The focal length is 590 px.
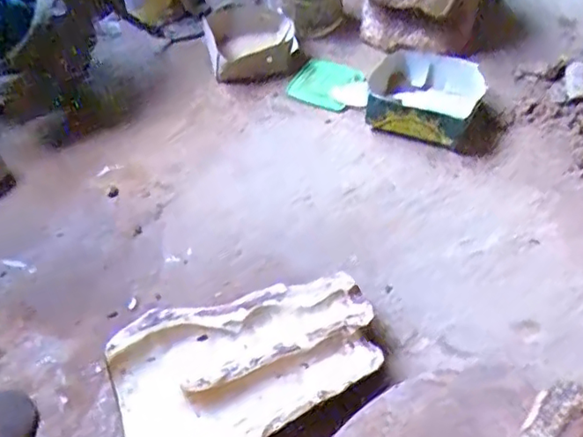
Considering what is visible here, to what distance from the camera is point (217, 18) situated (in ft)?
4.055

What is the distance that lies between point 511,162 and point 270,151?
0.436 meters

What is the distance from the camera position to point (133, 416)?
755mm

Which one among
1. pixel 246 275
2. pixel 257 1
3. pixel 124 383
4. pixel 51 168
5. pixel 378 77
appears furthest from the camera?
pixel 257 1

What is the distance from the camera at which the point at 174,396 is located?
2.479 ft

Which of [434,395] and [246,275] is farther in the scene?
[246,275]

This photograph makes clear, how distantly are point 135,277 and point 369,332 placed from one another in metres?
0.435

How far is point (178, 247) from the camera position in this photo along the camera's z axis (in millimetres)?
1035

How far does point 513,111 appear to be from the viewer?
112.0cm

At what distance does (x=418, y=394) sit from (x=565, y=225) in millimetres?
588

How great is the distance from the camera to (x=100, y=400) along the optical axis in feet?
2.626

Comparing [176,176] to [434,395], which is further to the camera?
[176,176]

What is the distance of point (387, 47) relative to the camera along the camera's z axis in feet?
4.182

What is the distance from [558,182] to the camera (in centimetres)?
101.5

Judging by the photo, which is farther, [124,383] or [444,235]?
[444,235]

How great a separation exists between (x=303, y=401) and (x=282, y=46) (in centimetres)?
78.1

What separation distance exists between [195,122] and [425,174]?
438 millimetres

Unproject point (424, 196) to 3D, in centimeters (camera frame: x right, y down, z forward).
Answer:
(22.7, -3.8, 101.7)

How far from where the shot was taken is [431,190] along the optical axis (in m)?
1.024

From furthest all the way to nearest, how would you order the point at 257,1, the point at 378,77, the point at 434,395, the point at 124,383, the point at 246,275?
the point at 257,1, the point at 378,77, the point at 246,275, the point at 124,383, the point at 434,395

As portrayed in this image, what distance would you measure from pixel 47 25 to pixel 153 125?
0.815 ft

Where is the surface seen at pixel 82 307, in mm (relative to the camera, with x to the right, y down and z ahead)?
(-356, 152, 1011)

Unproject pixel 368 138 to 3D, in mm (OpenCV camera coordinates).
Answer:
(142, -147, 1092)
